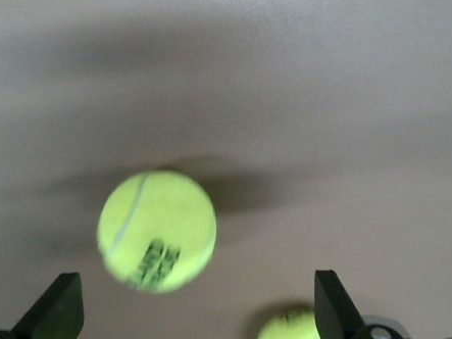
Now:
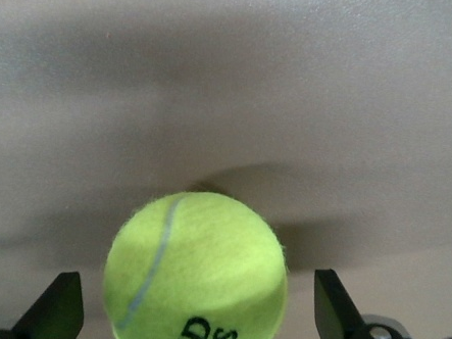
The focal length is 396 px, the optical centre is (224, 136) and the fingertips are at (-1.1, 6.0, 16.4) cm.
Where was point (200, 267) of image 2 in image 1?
[158, 215]
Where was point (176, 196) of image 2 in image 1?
[150, 172]
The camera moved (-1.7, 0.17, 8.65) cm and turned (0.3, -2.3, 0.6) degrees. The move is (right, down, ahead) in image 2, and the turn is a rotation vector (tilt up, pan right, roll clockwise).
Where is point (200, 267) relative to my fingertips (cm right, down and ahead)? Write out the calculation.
Match in image 1: (158, 215)
Lens distortion: small
Without the rotation = (158, 215) rotated by (-0.3, 2.3, -0.6) degrees = (175, 217)
Shift in y = 217 - 267 = -50 px
Pixels from centre = 217 - 136 = 81 px
Depth = (focal length · move down - pixels from centre · move ahead) / shift = (396 · 0.17 - 81 · 8.65) / (-50) = (67.32 - 700.65) / (-50) = -633.33 / (-50) = 12.7 cm
Right of the camera = (x - centre x) · depth / focal length = (200 - 224) · 12.7 / 396 = -0.8 cm
Down from the camera = (y - centre y) · depth / focal length = (267 - 136) · 12.7 / 396 = 4.2 cm
Offset = (right, down, depth) - fingertips = (-0.8, 4.2, 12.7) - (-1.1, 6.0, 16.4) = (0.3, -1.8, -3.7) cm
Would the fingertips close on that exact spot? no
